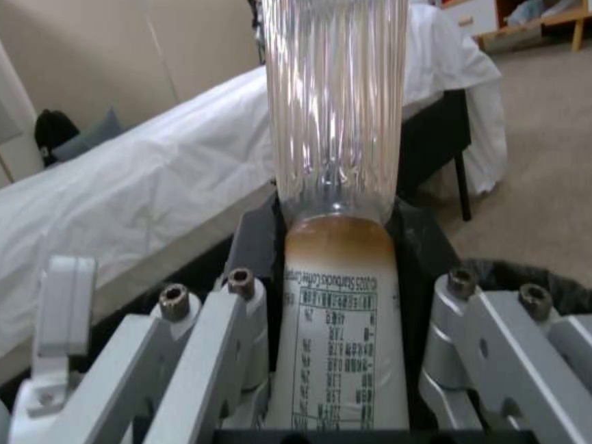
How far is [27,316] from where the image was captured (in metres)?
0.598

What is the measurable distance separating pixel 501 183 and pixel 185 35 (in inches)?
126.87

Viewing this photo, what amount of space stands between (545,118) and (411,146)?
0.854 m

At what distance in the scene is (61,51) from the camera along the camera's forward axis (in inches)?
117.54

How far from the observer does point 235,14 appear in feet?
11.750

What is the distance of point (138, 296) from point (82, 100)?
10.058 feet

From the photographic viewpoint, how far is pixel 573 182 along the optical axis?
98.2 centimetres

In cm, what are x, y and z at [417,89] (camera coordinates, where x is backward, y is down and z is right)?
(-85.5, -26.1, 31.8)

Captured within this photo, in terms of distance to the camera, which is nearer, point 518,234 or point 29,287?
point 29,287

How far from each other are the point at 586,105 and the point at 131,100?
3438 mm

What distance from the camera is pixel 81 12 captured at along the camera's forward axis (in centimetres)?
300.9

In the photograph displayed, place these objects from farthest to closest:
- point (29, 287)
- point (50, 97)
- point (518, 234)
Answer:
point (50, 97)
point (518, 234)
point (29, 287)

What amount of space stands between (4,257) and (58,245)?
0.085m

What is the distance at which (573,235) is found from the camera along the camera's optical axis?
83.1 centimetres

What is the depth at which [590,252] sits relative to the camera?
774 mm

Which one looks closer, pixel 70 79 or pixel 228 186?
pixel 228 186

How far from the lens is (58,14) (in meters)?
2.946

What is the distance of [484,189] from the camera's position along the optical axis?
1049mm

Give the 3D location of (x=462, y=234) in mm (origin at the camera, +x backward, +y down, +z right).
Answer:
(-1010, 29, 514)

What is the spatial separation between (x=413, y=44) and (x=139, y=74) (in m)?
3.109

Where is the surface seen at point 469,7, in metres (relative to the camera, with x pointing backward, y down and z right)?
(-2.164, -1.077, 1.164)

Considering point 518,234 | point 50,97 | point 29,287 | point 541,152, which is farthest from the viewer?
point 50,97

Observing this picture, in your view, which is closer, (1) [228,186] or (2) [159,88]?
(1) [228,186]
